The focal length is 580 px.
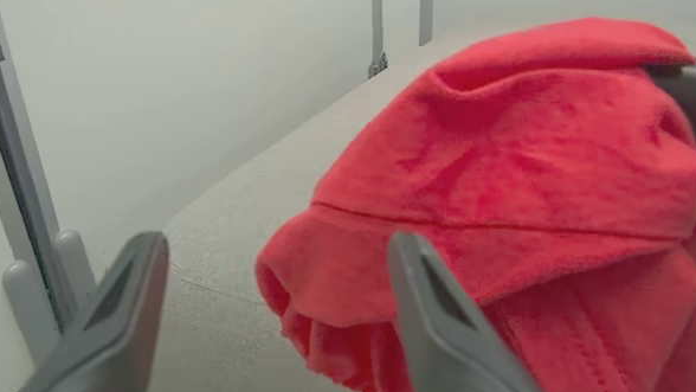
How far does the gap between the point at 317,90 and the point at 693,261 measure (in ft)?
4.045

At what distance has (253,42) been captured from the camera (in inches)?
42.13

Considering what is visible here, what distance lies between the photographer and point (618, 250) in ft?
0.409

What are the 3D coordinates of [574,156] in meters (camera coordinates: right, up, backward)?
(0.051, 0.009, -0.136)

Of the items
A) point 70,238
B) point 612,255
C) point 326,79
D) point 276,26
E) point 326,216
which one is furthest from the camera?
point 326,79

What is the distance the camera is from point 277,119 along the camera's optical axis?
3.889ft

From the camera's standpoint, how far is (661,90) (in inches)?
5.77

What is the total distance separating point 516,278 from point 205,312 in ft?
1.154

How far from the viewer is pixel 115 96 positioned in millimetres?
778

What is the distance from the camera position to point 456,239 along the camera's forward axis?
135mm

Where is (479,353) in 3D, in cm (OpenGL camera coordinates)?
(1.7, -2.0, -7.5)

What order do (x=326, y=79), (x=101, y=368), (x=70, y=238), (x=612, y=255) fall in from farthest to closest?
(x=326, y=79) > (x=70, y=238) > (x=612, y=255) > (x=101, y=368)

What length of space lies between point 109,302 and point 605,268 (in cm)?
10.3

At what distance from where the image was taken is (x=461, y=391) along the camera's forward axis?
0.240 ft

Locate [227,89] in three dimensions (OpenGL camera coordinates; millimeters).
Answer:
(-211, 190, -1015)

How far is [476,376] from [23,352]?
2.533 ft

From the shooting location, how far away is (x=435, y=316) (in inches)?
3.22

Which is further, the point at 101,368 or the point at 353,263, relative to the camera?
the point at 353,263

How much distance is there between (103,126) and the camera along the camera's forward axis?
769 mm

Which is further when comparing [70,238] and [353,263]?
[70,238]

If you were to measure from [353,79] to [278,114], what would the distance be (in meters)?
0.363

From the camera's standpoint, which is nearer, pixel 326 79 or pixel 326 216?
pixel 326 216
